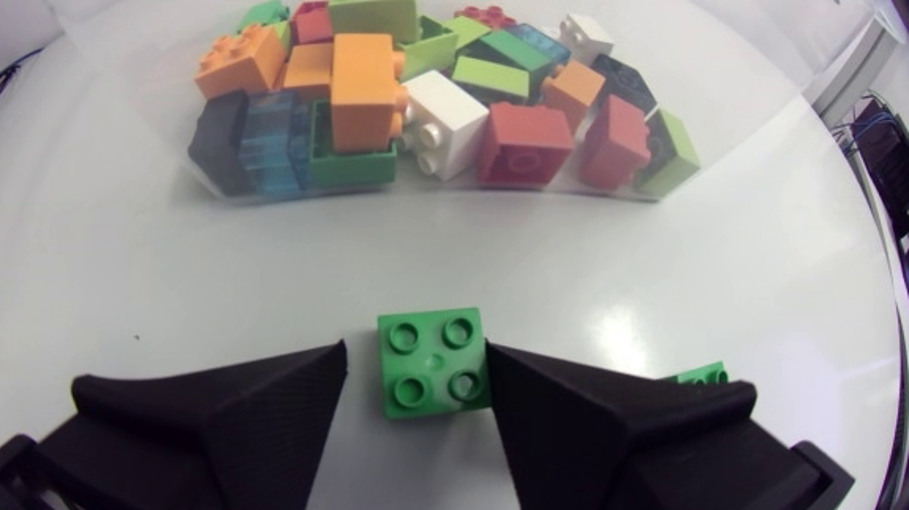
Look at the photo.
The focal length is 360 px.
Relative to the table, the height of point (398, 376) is 1.9 cm.
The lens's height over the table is 12.4 cm.
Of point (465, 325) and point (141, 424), point (141, 424) is higher.
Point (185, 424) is 7.9 cm above the table.
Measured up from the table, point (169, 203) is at 0.0 cm.
